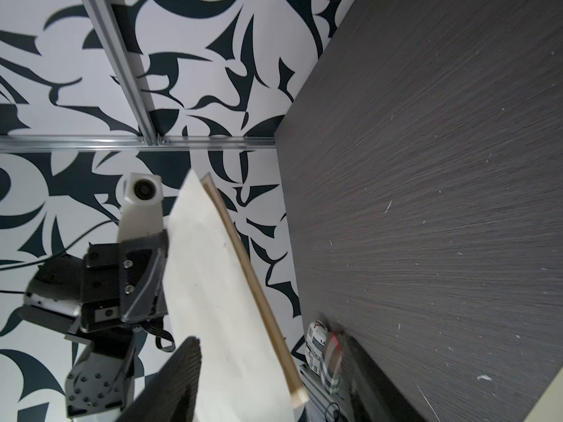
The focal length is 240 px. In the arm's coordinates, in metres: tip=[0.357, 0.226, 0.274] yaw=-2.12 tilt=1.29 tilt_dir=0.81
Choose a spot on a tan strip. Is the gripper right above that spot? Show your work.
Tan strip: at (252, 277)
Going straight down, the gripper lands: right of the image
Error right in the image ≈ -0.033 m
Error up in the image ≈ 0.012 m
Image right, in the arm's axes = (cos(yaw), sin(yaw)) = (cos(-2.12), sin(-2.12)) = (-0.522, -0.853)
Image up, in the arm's axes = (-sin(yaw), cos(yaw)) = (0.853, -0.522)
Move = error right * image right + error up * image up = -0.033 * (-0.522, -0.853) + 0.012 * (0.853, -0.522) = (0.027, 0.022) m
Goal = tip + move = (0.357, 0.226) + (0.027, 0.022) = (0.384, 0.248) m
Length of the move = sqrt(0.027^2 + 0.022^2) = 0.035 m
Lined up (within 0.02 m)? 0.035 >= 0.02, so no
